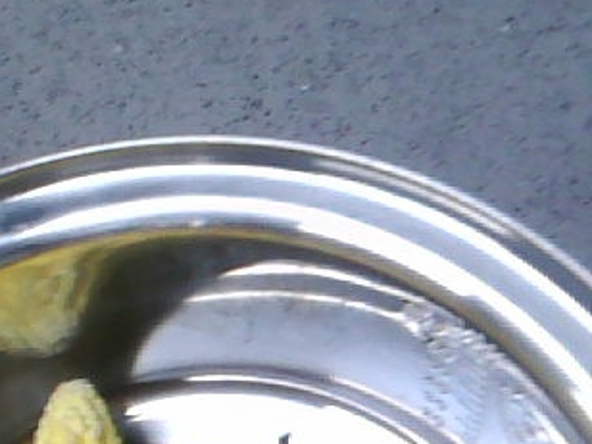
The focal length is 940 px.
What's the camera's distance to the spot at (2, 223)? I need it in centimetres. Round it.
Close to 23 cm.

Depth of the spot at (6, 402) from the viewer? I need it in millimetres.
253 mm.

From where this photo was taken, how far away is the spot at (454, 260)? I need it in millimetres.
About 209 mm from the camera.

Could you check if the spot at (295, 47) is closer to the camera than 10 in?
no

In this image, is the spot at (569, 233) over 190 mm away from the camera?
yes

